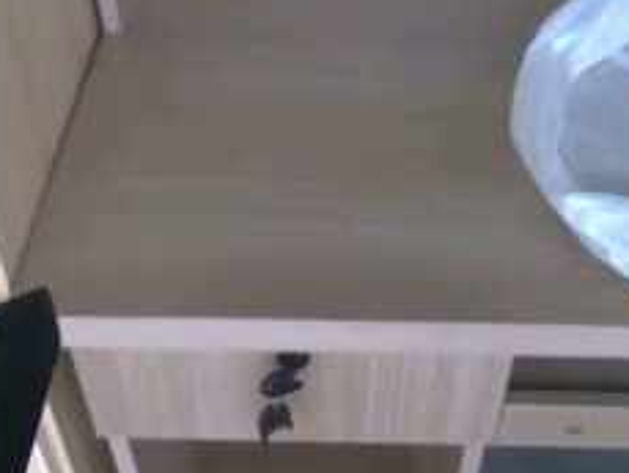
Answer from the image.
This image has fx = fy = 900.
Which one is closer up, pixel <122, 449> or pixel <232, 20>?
Pixel <122, 449>
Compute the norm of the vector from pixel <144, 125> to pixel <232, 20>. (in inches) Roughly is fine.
6 inches
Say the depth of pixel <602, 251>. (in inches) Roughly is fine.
21 inches
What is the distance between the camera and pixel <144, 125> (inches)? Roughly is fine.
27 inches
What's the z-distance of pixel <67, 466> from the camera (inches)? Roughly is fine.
26 inches
